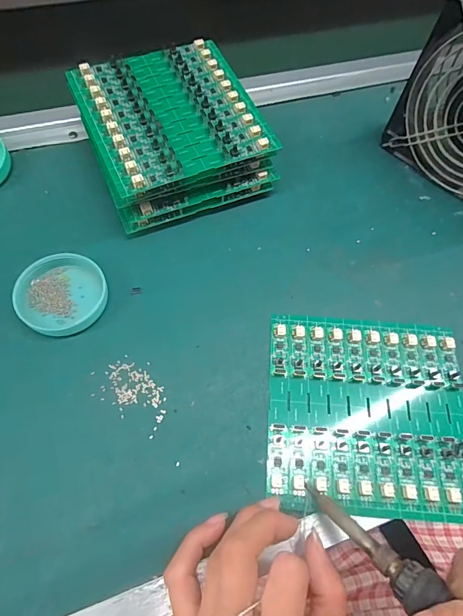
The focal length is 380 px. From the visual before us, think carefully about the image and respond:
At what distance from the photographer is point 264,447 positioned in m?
0.258

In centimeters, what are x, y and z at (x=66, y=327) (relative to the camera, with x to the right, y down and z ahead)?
(-12.4, 1.4, 28.7)

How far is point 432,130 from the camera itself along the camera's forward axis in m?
0.343

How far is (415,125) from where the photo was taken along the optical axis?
0.351 metres

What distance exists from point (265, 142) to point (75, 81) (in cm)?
17.0

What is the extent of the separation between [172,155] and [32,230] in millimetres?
140

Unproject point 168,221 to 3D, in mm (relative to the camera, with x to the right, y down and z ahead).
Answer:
(-54, -74, 328)

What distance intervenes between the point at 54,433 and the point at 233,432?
0.119m

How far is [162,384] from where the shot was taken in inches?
10.76

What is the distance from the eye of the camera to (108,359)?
278 mm

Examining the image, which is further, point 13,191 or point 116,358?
point 13,191

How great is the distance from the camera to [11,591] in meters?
0.218

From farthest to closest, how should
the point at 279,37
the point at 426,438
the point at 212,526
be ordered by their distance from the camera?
1. the point at 279,37
2. the point at 426,438
3. the point at 212,526

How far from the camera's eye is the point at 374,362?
285 millimetres

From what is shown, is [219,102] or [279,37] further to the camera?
[279,37]

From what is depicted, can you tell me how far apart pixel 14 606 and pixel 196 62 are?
41.7 cm

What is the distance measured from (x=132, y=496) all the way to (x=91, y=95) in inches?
12.07

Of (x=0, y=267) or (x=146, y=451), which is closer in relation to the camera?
(x=146, y=451)

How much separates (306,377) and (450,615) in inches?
5.77

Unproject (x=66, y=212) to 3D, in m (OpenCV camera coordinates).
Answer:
(-0.147, -0.085, 0.340)

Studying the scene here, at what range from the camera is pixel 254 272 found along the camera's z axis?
31.9 cm

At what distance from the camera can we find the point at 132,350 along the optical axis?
0.926 feet

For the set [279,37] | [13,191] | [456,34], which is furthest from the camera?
[279,37]
